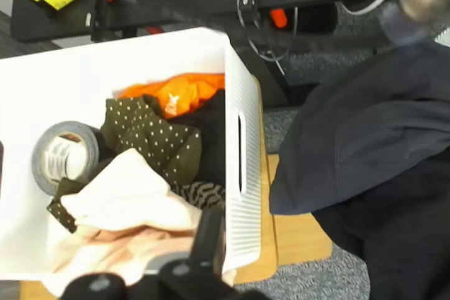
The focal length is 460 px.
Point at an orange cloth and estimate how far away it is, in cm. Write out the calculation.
Location: (180, 92)
Edges: (169, 80), (177, 115)
Apparent size = √((177 − 169)² + (115 − 80)²) = 36 px
Physical size ≈ 5.1 cm
Depth = focal length × physical size ÷ apparent size = 460 × 5.1 ÷ 36 = 65.2 cm
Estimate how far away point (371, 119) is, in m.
0.411
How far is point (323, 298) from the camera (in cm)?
128.4
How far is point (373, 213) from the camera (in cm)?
42.4
